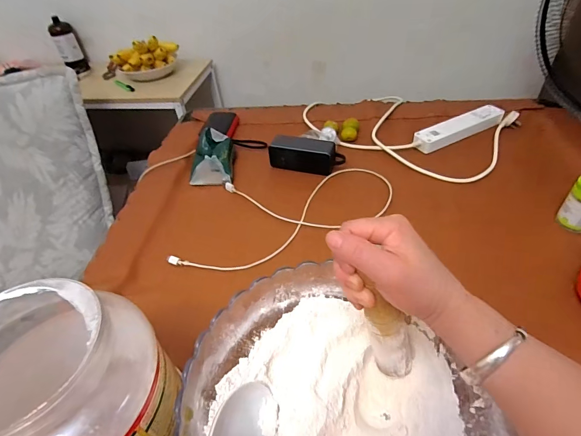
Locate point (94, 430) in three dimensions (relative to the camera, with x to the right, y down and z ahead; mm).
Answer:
(-132, 143, 232)

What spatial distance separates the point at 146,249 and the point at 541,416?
537mm

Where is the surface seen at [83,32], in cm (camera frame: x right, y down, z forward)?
(-72.3, -65.0, 121.4)

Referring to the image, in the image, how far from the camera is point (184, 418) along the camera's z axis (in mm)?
304

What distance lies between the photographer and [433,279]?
258mm

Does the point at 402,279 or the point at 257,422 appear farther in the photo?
the point at 257,422

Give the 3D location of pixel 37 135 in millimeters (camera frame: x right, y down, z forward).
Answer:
(-609, -199, 836)

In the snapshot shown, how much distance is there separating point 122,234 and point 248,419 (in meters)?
0.393

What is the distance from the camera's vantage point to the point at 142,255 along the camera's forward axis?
0.563m

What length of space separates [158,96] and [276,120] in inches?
14.75

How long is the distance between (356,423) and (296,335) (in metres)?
0.107

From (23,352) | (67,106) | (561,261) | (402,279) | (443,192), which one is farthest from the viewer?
(67,106)

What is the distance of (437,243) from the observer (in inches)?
22.48

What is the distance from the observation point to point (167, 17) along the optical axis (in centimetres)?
123.2

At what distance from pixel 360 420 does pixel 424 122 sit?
0.664 m

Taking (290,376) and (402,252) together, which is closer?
(402,252)

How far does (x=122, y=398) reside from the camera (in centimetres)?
25.5

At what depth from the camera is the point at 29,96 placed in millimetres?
849

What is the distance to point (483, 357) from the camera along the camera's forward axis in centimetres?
25.1

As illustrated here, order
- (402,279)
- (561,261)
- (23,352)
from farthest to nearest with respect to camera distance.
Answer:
1. (561,261)
2. (23,352)
3. (402,279)

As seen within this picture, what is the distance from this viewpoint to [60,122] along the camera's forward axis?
858mm

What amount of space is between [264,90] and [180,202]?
2.409 feet
